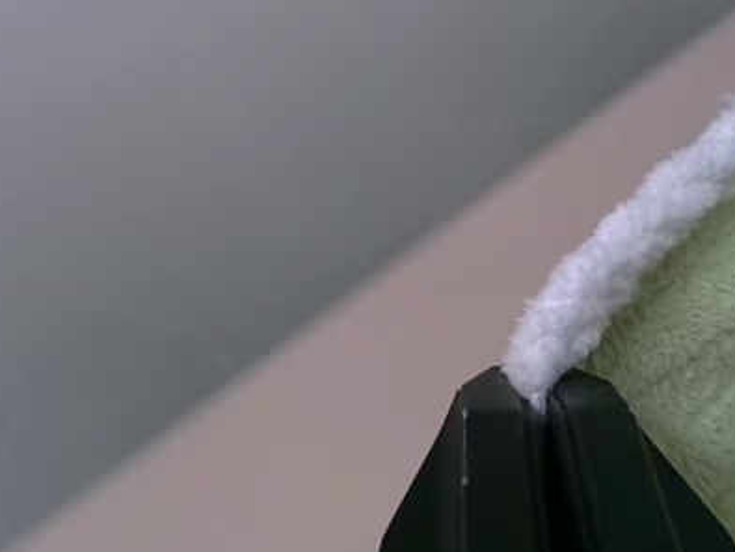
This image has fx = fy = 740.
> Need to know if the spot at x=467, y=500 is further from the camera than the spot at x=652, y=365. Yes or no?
no
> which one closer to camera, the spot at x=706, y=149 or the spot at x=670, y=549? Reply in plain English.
Should be the spot at x=670, y=549.
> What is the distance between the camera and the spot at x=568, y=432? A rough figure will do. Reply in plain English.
Estimated at 74 millimetres.
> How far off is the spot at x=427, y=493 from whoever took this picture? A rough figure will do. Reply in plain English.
70 millimetres, roughly.
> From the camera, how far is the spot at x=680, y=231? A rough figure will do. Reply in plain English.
That's 82 millimetres.
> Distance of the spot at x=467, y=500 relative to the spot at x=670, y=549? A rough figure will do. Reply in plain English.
Best guess: 19 millimetres.
